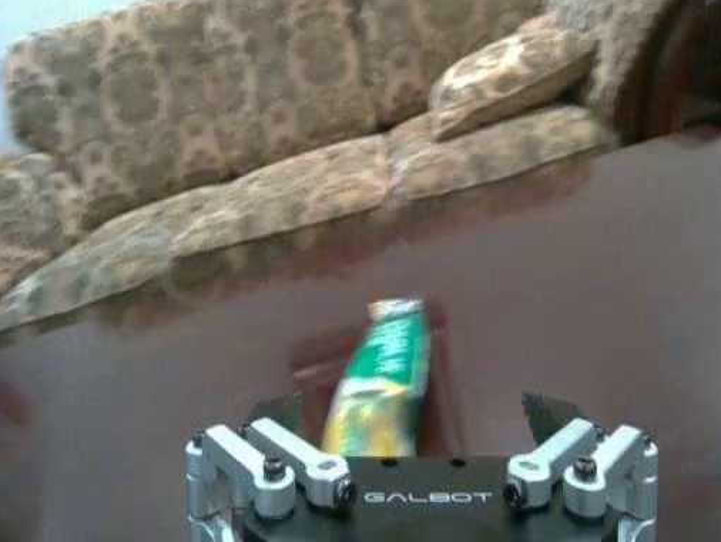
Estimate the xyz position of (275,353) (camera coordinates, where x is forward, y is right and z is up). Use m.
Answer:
(0.546, -0.098, -0.071)

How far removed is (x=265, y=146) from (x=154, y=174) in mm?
414

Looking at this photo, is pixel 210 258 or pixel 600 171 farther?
pixel 210 258

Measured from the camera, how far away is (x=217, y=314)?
675 millimetres

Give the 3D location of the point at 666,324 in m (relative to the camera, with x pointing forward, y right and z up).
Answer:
(0.381, 0.264, -0.035)

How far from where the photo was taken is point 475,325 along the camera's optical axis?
468mm

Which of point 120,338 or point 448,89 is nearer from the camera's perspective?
point 120,338

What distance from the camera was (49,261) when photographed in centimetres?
150.2

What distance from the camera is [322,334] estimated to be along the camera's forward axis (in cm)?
55.0

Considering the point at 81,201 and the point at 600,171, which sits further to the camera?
the point at 81,201

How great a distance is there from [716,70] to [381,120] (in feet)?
3.181

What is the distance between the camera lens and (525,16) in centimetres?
150.9

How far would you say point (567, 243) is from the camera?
0.533 metres

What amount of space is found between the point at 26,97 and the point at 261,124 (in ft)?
2.800

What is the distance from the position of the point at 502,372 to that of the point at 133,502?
1.096ft

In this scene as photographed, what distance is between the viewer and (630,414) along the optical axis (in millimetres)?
321

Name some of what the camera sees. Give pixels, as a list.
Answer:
- green bottle (382,375)

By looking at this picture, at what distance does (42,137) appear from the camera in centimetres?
172.7
